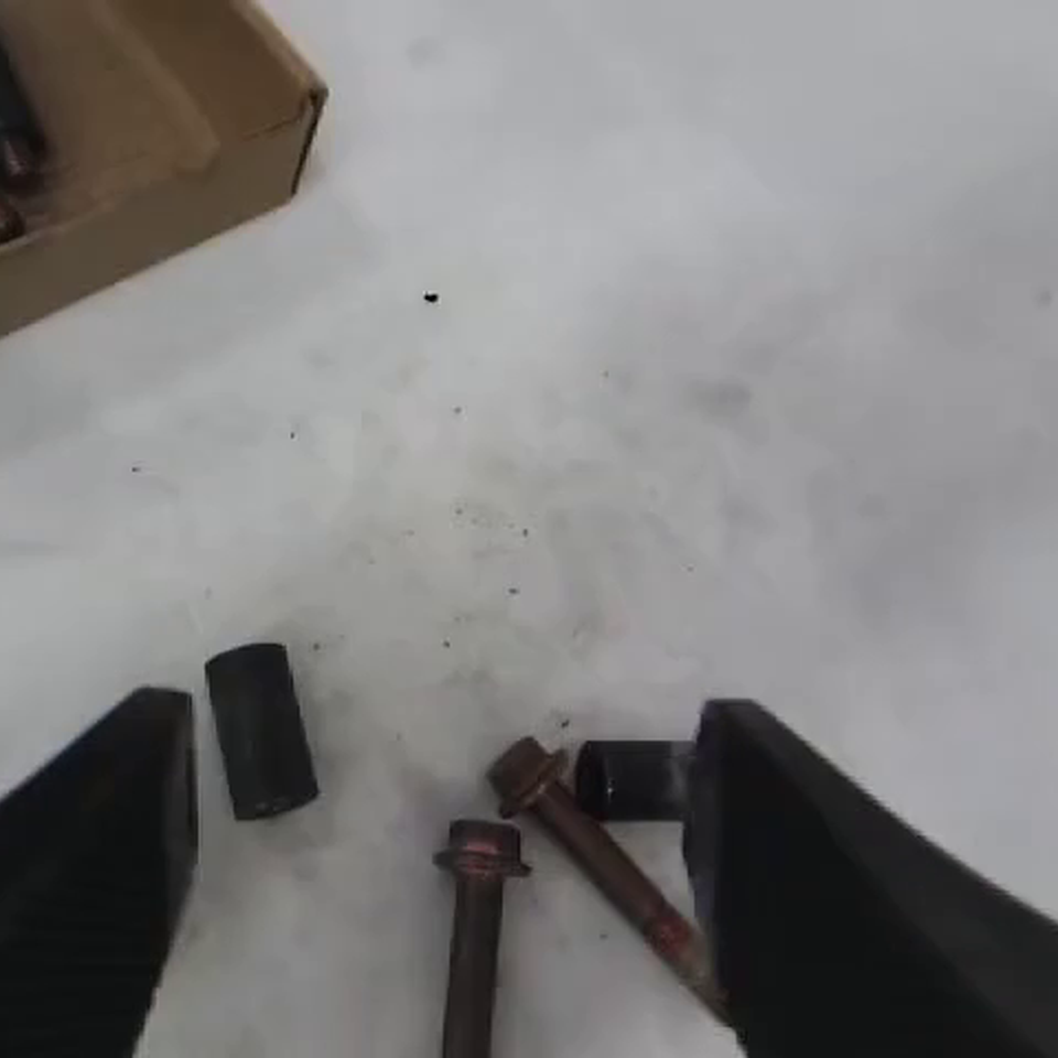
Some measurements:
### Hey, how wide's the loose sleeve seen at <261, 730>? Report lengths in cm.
1.8 cm

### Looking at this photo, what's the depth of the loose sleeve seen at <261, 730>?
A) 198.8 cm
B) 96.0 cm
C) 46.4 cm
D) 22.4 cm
D) 22.4 cm

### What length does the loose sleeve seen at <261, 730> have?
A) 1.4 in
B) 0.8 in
A) 1.4 in

